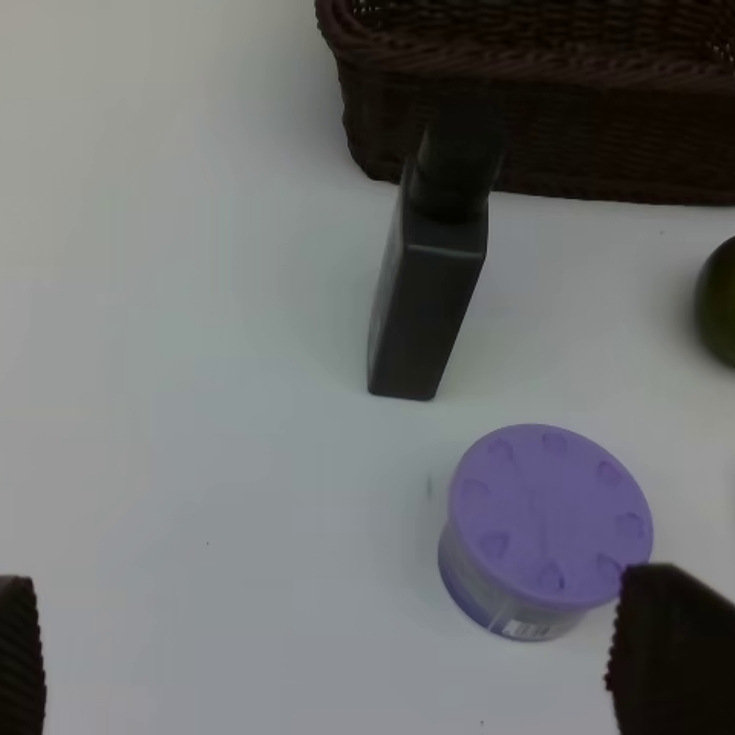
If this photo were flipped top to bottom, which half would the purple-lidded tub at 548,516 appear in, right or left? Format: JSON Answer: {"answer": "right"}
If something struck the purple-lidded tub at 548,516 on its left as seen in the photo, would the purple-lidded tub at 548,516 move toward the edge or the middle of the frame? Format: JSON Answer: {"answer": "the edge"}
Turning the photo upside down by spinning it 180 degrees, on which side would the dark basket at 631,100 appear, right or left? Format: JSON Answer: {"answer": "left"}
